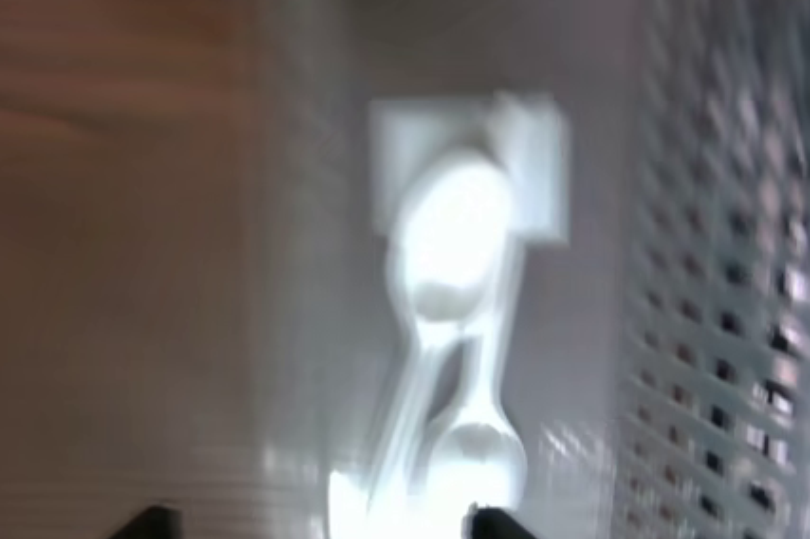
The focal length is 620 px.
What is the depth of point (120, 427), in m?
0.245
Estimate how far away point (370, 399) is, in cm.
23.6
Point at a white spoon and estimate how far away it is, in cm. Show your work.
Location: (452, 224)
Endpoints: (389, 507), (468, 151)
Size in the image = √((468 − 389)² + (507 − 151)²) = 365 px
Actual size ≈ 13.8 cm
Depth = focal length × actual size ÷ size in the image = 620 × 13.8 ÷ 365 = 23.4 cm
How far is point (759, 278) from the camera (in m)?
0.156
